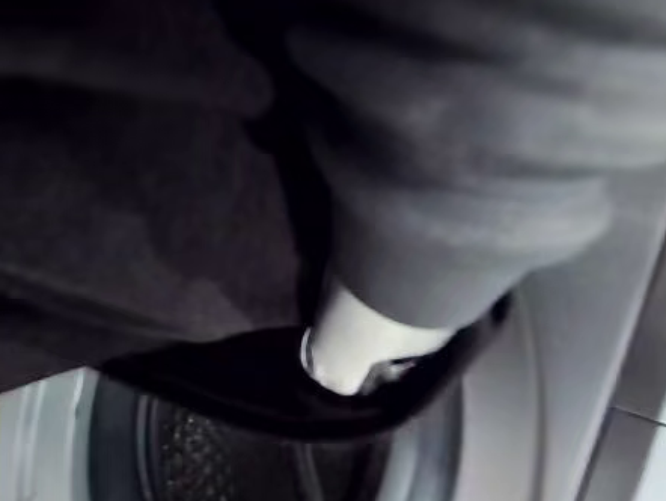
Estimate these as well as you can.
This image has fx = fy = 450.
What's the distance to the spot at (636, 488) from the camera position?
A) 16.9 cm B) 11.7 cm
=> A
Which one's further back, the spot at (603, 295) or the spot at (454, 290)?
A) the spot at (603, 295) B) the spot at (454, 290)
=> A
How far away does the spot at (493, 367) sit from the point where this was shot?
A) 6.5 cm B) 20.5 cm C) 14.0 cm D) 9.5 cm
=> B
Tell me whether the spot at (436, 263) is closer to the camera than the spot at (64, 334).
A) No B) Yes
=> B
